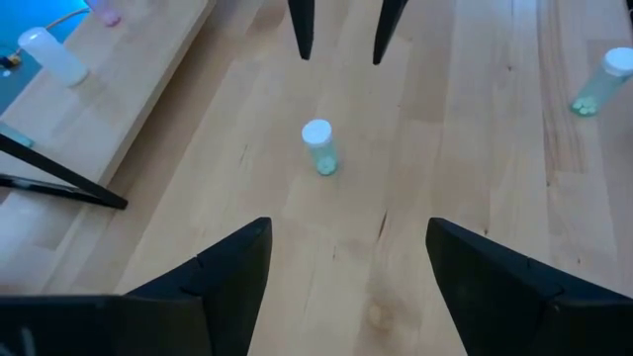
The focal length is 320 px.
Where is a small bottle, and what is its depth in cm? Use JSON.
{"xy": [317, 129], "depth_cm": 28.5}
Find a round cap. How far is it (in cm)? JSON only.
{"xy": [618, 57], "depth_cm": 26.7}
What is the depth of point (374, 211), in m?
0.304
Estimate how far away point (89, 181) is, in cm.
30.8
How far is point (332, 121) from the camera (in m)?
0.364
